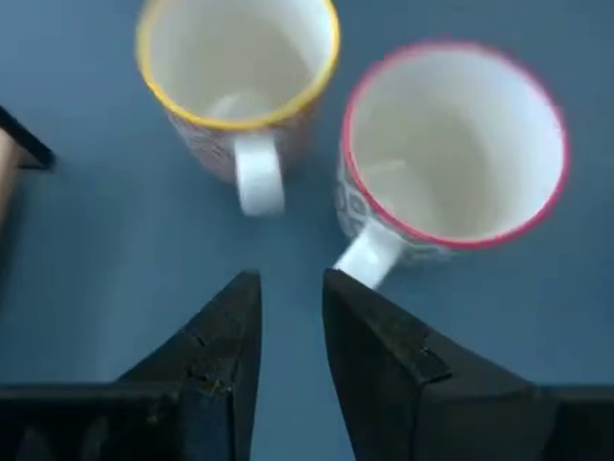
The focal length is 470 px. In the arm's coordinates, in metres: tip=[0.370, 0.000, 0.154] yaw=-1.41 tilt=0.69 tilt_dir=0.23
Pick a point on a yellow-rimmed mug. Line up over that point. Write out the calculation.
Yellow-rimmed mug: at (238, 50)
Where the gripper would land: (284, 336)
Gap right in the image ≈ -0.020 m
Gap up in the image ≈ 0.130 m
Image right, in the arm's axes = (cos(yaw), sin(yaw)) = (cos(-1.41), sin(-1.41)) = (0.160, -0.987)
Image up, in the arm's axes = (-sin(yaw), cos(yaw)) = (0.987, 0.160)
Move = gap right × image right + gap up × image up = -0.020 × (0.160, -0.987) + 0.130 × (0.987, 0.160) = (0.125, 0.041) m
New position = tip + move = (0.370, 0.000) + (0.125, 0.041) = (0.495, 0.041) m
Distance to move = √(0.125² + 0.041²) = 0.132 m
Already lined up (within 0.02 m)? 0.132 ≥ 0.02, so no
